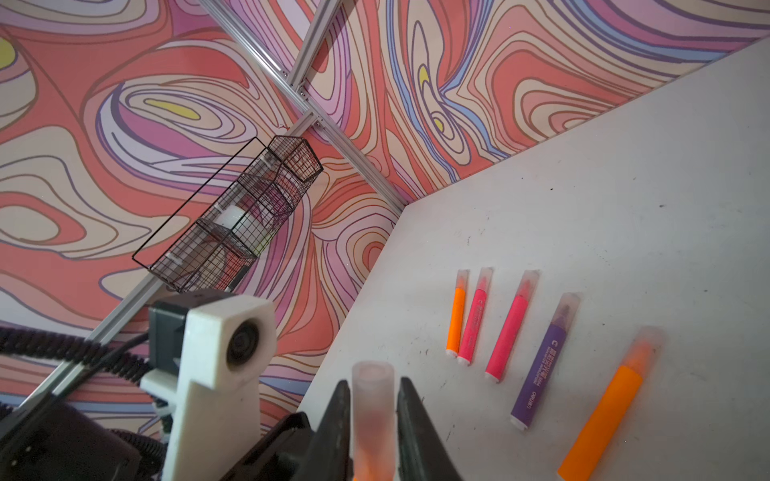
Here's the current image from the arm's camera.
**whats the distance gripper tips -> the pen cap at column 570, row 298
(a) 136 mm
(b) 285 mm
(c) 197 mm
(d) 414 mm**
(b) 285 mm

**Does the purple pen appear on the left or right relative to the tool tip?
(a) right
(b) left**
(a) right

**Exercise: find the lateral displacement from the fingertips to the translucent cap at column 485, row 276.
(a) 164 mm left
(b) 164 mm right**
(b) 164 mm right

**Tell me whether the jaws would still fall short of the translucent cap at column 485, row 276 once pushed 200 mm along their axis.
(a) Yes
(b) No**
(a) Yes

**What forward advance puts the fingertips level with the purple pen?
(a) 135 mm
(b) 258 mm**
(a) 135 mm

